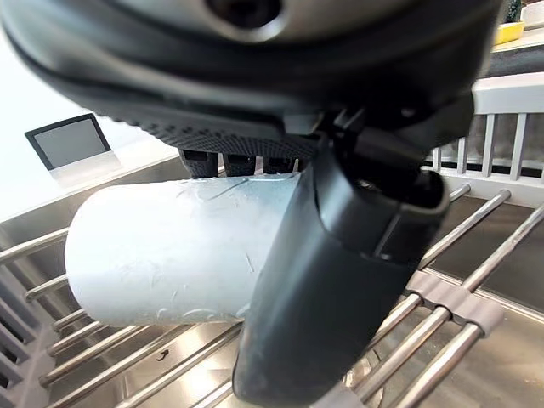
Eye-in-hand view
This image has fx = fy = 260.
Prompt: Check which of the spot at pixel (354,324) and the spot at pixel (455,342) is farther from the camera.
Response: The spot at pixel (455,342)

Prompt: Looking at this photo, what's the depth of the spot at pixel (179,213)?
Response: 9.3 centimeters

Prompt: What distance separates the spot at pixel (154,209) from the camera?
Response: 9.5 centimeters

Prompt: Q: distance between the spot at pixel (83,212) and the spot at pixel (154,209)?
Response: 2.8 centimeters

